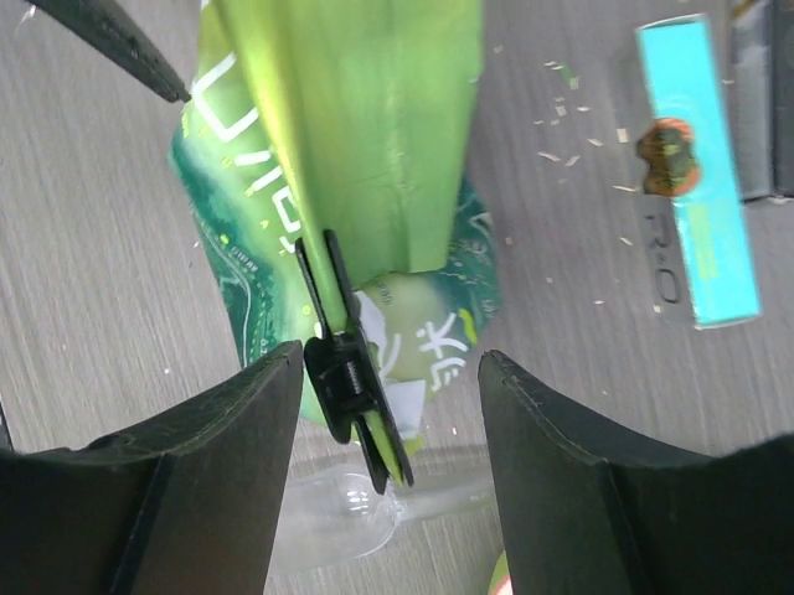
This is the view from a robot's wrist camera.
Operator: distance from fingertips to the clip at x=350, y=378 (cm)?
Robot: 2.1 cm.
